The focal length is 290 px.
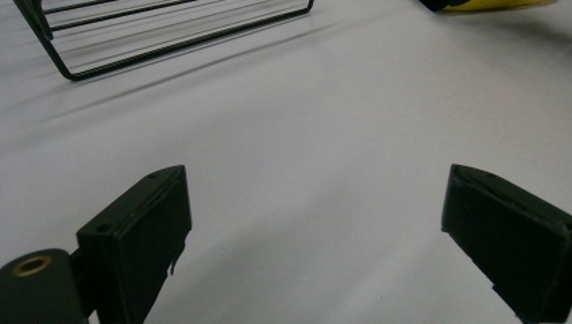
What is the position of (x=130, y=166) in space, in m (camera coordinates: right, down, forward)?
(-0.081, 0.002, 0.150)

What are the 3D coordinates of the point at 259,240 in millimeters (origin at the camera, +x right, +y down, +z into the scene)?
(-12, 36, 136)

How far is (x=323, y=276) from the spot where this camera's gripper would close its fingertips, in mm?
47

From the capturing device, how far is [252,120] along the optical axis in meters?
0.18

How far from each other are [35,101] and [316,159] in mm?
165

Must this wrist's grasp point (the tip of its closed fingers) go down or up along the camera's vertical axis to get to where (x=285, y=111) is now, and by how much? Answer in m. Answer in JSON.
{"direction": "up", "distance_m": 0.040}

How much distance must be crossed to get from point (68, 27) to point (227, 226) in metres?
0.19

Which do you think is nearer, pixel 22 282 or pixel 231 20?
pixel 22 282

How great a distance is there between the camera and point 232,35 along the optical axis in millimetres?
229

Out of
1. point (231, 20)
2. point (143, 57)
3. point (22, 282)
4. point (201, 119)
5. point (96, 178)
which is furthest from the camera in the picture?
point (231, 20)

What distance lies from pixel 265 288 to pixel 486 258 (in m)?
0.08

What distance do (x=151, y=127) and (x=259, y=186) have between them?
72 millimetres

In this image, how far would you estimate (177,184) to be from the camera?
85mm

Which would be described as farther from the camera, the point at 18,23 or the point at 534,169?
the point at 18,23

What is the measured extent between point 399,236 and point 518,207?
82 mm

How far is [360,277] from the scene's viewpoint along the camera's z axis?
0.13m

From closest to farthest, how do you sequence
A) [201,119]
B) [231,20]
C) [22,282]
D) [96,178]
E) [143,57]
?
[22,282] < [96,178] < [201,119] < [143,57] < [231,20]

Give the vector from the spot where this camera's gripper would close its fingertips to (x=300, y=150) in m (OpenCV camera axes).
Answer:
(-0.002, -0.014, 0.057)

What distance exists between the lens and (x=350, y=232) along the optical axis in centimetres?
14.4

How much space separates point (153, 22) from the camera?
22.7cm

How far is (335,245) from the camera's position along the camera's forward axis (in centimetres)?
13.9

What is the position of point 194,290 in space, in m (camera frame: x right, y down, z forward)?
(-0.038, 0.053, 0.120)

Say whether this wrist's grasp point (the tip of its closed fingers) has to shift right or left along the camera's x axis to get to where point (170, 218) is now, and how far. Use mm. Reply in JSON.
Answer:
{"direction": "left", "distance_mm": 42}

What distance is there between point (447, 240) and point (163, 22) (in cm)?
24.6

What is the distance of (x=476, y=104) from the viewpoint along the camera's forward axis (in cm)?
21.6

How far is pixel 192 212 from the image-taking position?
140mm

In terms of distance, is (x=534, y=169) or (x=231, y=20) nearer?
(x=534, y=169)
